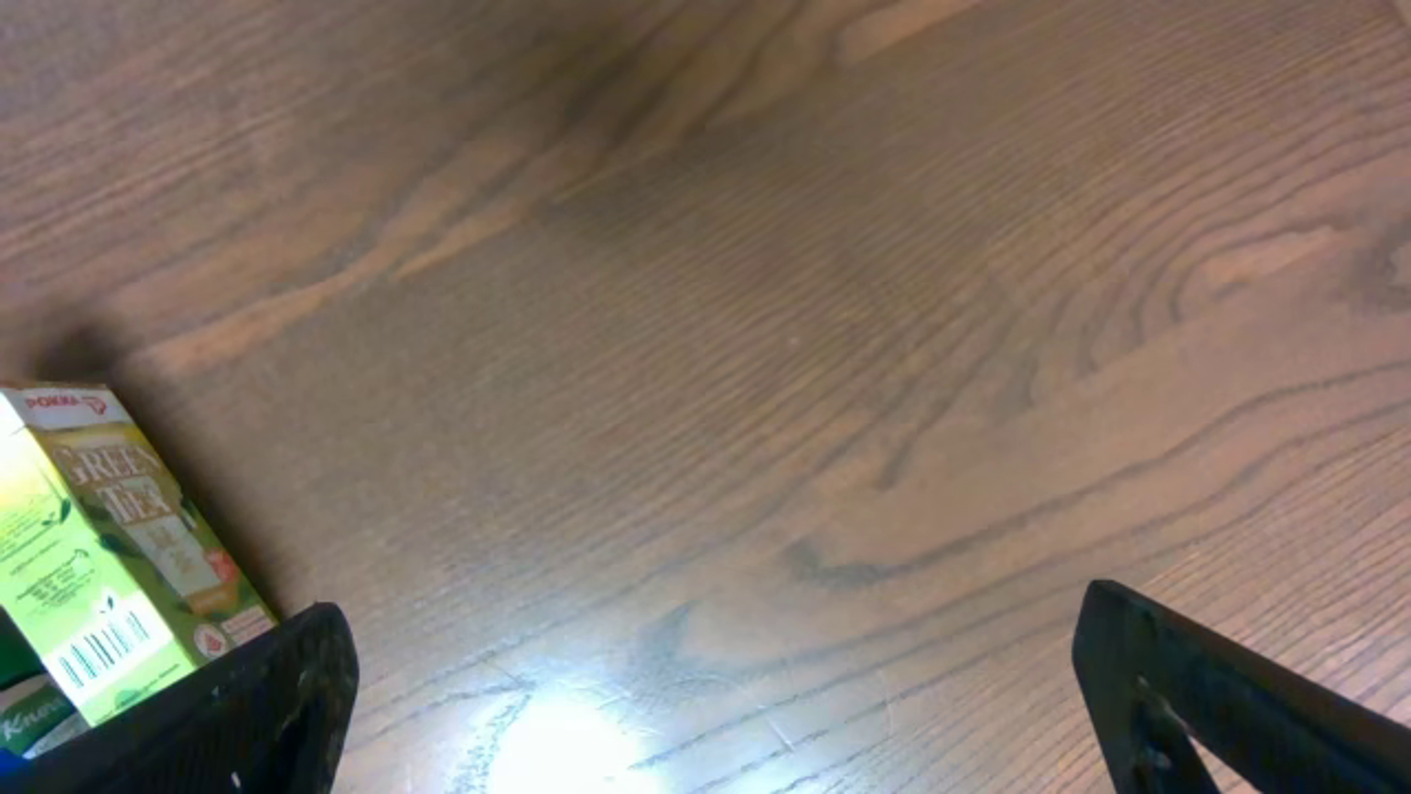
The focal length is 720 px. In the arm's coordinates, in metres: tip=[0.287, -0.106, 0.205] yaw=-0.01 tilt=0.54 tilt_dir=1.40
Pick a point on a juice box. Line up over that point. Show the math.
Juice box: pixel (128, 598)
Spot straight below the gripper: (651, 525)
Error right in the picture ~ -0.175 m
Error up in the picture ~ -0.021 m
Picture right, in the arm's axes = (cos(yaw), sin(yaw)) = (cos(-0.01), sin(-0.01)) = (1.000, -0.010)
Picture up, in the arm's axes = (-sin(yaw), cos(yaw)) = (0.010, 1.000)
Move = error right * picture right + error up * picture up = -0.175 * (1.000, -0.010) + (-0.021) * (0.010, 1.000) = (-0.175, -0.019) m
Target = tip + move = (0.287, -0.106) + (-0.175, -0.019) = (0.112, -0.125) m
Distance to move = sqrt((-0.175)**2 + (-0.019)**2) = 0.176 m
Lined up before the move (within 0.02 m)? 0.176 >= 0.02, so no
